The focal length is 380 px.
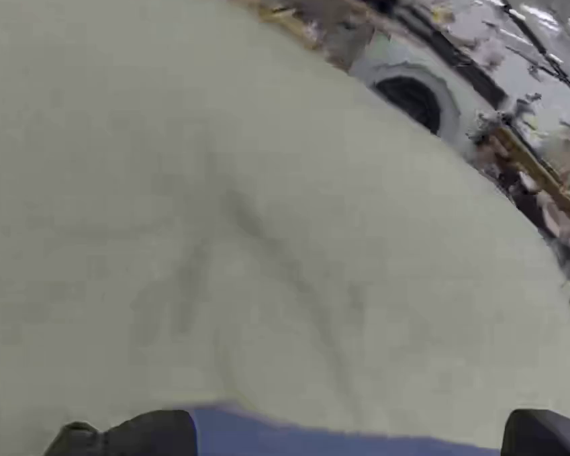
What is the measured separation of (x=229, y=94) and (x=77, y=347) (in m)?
0.344

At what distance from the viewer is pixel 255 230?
29.1 cm

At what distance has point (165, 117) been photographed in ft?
1.055

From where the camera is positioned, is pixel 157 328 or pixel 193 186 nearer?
pixel 157 328

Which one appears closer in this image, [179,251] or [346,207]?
[179,251]

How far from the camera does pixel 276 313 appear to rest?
0.809 feet

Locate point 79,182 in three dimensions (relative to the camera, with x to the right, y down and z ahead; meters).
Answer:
(-0.130, -0.029, 0.220)

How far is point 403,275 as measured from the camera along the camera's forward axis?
1.260ft

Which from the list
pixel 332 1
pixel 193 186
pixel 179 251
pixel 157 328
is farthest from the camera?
pixel 332 1

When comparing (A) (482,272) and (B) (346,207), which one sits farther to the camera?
(A) (482,272)

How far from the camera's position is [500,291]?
1.761ft

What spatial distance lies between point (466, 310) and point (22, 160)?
1.512 ft

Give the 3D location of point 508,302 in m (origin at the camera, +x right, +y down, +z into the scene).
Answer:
(0.353, 0.119, 0.529)

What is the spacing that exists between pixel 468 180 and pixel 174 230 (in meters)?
0.927

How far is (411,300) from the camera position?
35.8cm

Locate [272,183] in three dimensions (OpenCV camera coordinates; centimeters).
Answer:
(-1.2, -4.2, 35.3)

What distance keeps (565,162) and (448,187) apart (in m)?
1.137

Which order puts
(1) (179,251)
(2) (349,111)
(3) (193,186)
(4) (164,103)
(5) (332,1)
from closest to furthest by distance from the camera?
(1) (179,251) → (3) (193,186) → (4) (164,103) → (2) (349,111) → (5) (332,1)

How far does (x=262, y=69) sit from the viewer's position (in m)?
0.564

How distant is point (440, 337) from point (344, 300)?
0.404 ft

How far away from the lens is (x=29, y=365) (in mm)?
138

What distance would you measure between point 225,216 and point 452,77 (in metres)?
1.295

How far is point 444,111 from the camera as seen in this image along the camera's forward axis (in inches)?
53.28
